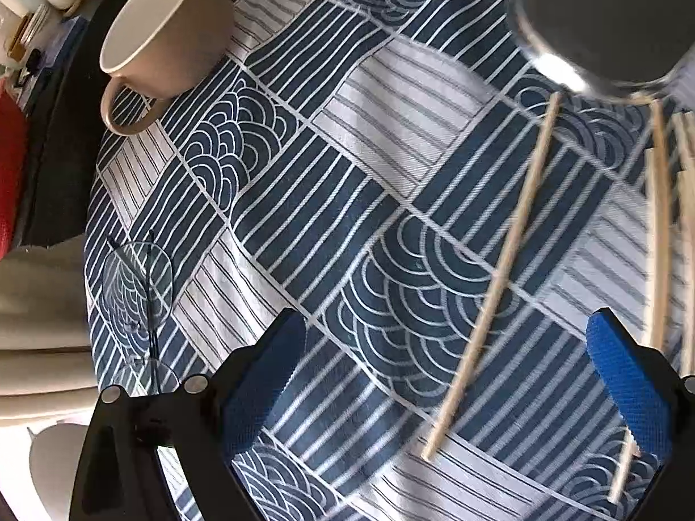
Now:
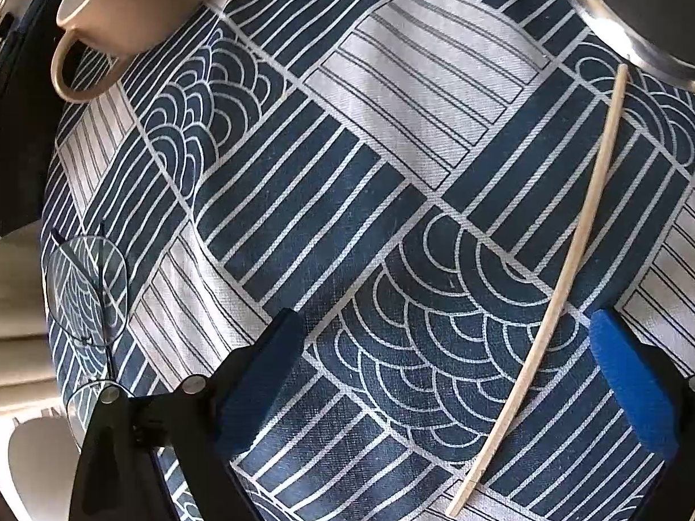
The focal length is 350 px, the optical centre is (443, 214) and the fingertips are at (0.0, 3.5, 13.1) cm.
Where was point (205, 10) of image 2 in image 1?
[227, 60]
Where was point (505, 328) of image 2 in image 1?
[460, 298]
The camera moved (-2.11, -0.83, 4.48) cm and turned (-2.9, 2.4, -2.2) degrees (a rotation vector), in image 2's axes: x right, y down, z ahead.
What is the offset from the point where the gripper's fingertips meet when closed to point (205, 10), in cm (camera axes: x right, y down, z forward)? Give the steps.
In image 1: (227, 60)
Lens distortion: too large to triangulate
Estimated depth ≈ 13.7 cm
Right of the camera ≈ -13.4 cm
Down from the camera ≈ -11.4 cm
From the fingertips = (right, down, depth) - fingertips = (-13.4, -11.4, 13.7) - (0.0, 3.5, 13.1) = (-13.4, -14.9, 0.6) cm
Between the fingers? no
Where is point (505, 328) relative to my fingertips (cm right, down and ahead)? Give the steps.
In image 1: (460, 298)
Lens distortion: small
Without the rotation = (460, 298) rotated by (2.9, -2.4, 2.2) degrees = (442, 280)
Disparity in x = 442 - 505 = -63 px
Pixels from centre = 442 - 443 = -1 px
Depth = (focal length * move right - pixels from centre * move ahead) / disparity = (350 * (-2.11) - (-1) * 4.48) / (-63) = (-738.5 - (-4.48)) / (-63) = -734.02 / (-63) = 11.7 cm
Right of the camera ≈ 2.2 cm
Down from the camera ≈ 4.0 cm
From the fingertips = (right, down, depth) - fingertips = (2.2, 4.0, 11.7) - (0.0, 3.5, 13.1) = (2.2, 0.5, -1.4) cm
Between the fingers? maybe
